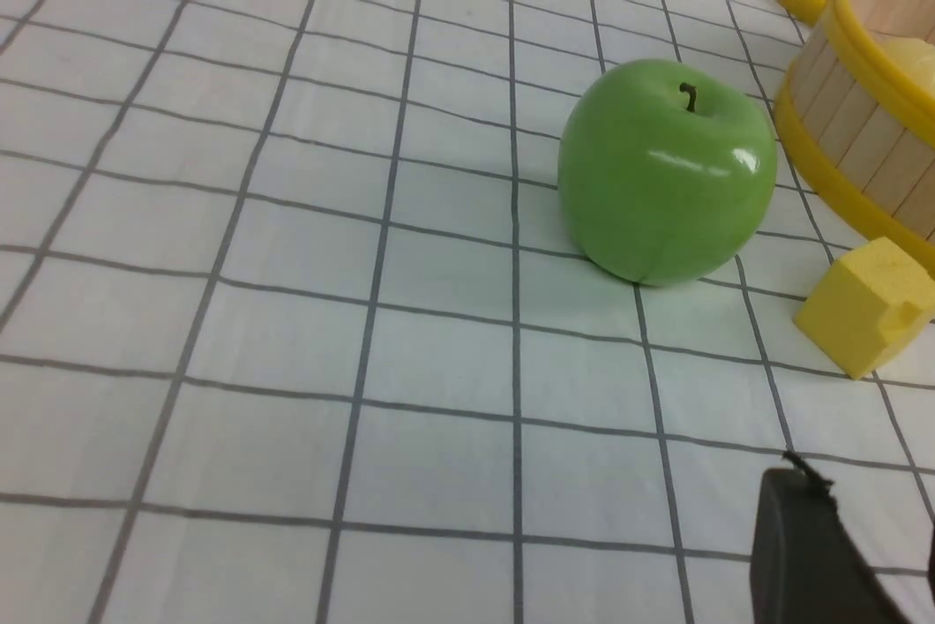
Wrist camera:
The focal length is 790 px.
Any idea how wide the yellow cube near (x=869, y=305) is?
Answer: 4.8 cm
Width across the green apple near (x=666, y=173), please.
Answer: 7.8 cm
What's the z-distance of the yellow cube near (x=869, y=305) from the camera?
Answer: 28.9 cm
